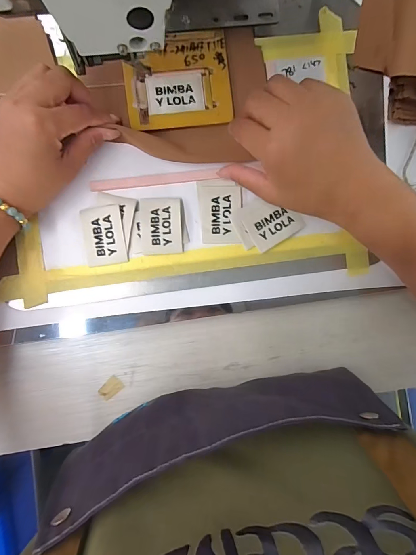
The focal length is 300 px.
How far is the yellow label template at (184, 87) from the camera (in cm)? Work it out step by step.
Edge pixels: (124, 81), (230, 81)
Real span ≈ 10.7 cm
Apparent span = 230 - 124 = 106 px
Depth = focal length × real span / apparent span = 300 × 10.7 / 106 = 30.3 cm
